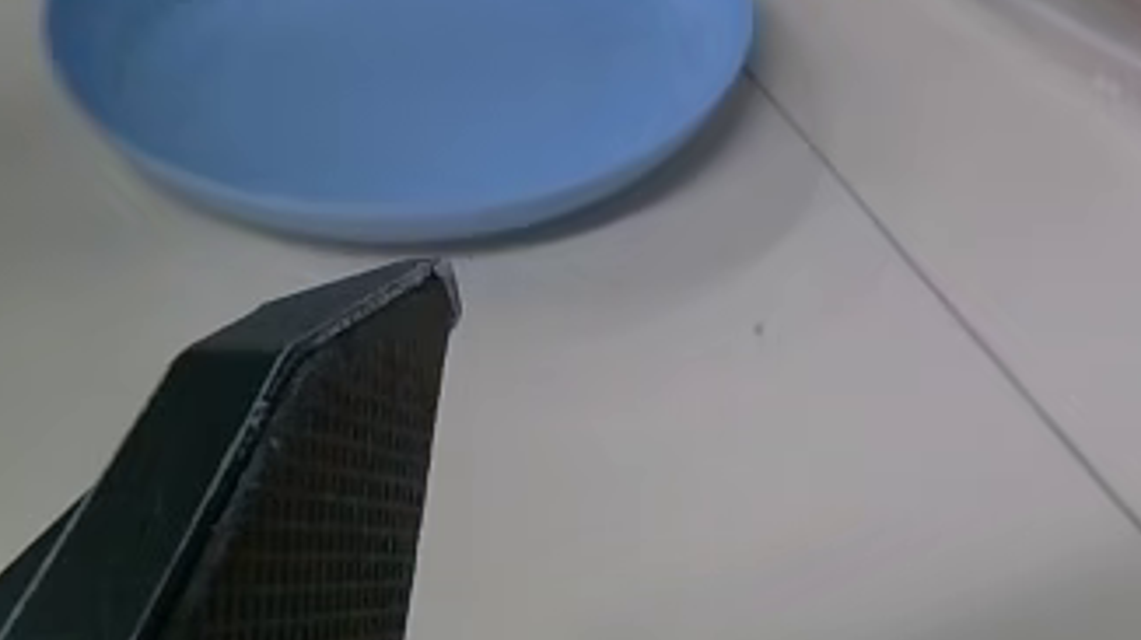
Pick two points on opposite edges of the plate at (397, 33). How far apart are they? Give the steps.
Actual span ≈ 18.9 cm
Edge pixels: (47, 33), (750, 33)
Span in pixels = 750 - 47 = 703 px
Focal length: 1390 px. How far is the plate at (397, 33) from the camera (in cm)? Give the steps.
Depth = focal length * actual span / span in pixels = 1390 * 18.9 / 703 = 37.4 cm
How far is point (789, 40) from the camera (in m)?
0.427
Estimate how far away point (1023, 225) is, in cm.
37.5
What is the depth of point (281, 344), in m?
0.076
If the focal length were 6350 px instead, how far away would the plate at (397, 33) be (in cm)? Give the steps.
Depth = focal length * actual span / span in pixels = 6350 * 18.9 / 703 = 170.7 cm
